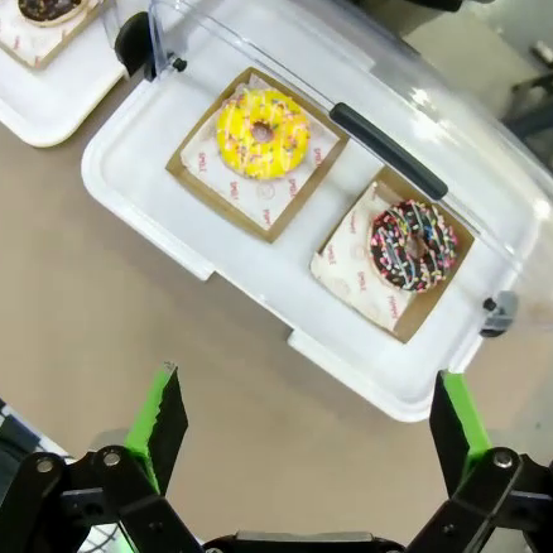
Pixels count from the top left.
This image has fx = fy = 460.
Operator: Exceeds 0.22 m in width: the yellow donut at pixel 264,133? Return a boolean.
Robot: false
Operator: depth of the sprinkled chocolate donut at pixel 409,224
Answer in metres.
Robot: 0.450 m
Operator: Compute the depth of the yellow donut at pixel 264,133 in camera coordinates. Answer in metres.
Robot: 0.455 m
